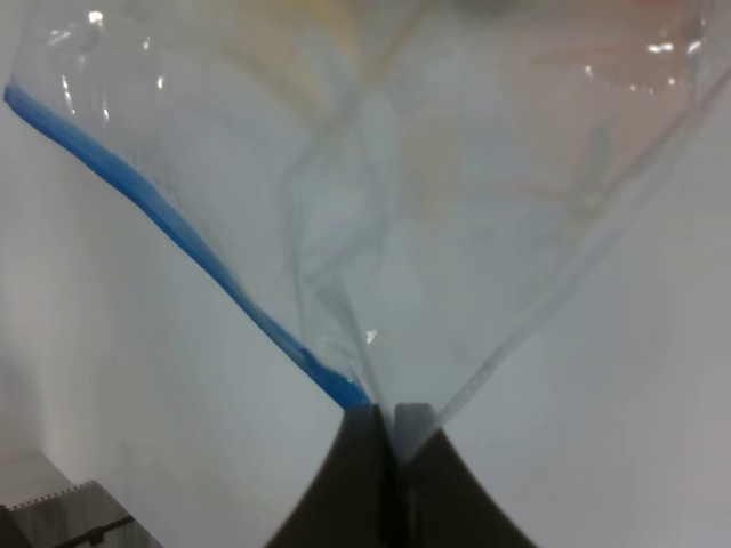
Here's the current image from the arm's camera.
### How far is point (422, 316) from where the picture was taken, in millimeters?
240 mm

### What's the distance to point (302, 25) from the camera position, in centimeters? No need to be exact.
26 cm

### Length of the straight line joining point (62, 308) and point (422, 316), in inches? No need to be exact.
14 in

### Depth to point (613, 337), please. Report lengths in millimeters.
187 mm

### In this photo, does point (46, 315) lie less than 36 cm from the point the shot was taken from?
no

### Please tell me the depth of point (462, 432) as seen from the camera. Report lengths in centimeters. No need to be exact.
23 cm

